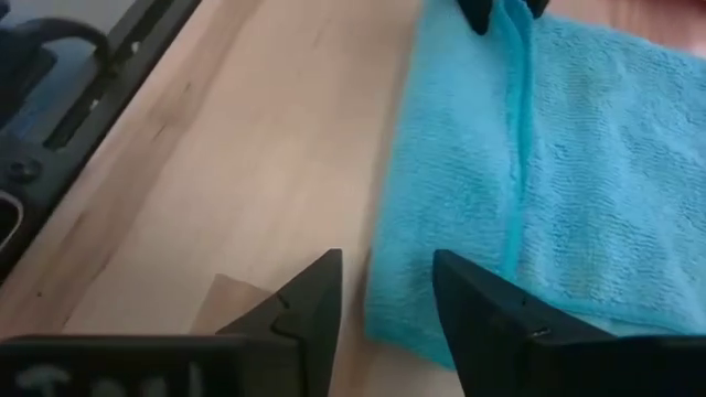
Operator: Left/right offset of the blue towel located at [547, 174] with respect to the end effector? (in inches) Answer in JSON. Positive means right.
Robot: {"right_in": 2.7}
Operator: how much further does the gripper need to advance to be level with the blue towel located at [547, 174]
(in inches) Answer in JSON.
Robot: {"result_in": 1.7}
